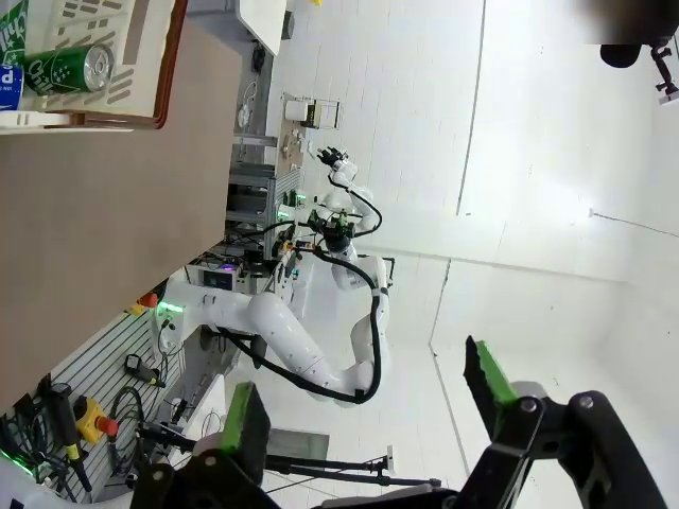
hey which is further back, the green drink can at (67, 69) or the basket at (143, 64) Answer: The basket, I'd say.
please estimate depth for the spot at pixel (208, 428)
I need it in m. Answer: That's 1.292m.
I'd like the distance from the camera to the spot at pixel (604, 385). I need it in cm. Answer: 370.5cm, roughly.
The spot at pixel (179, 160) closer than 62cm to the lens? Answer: Nope
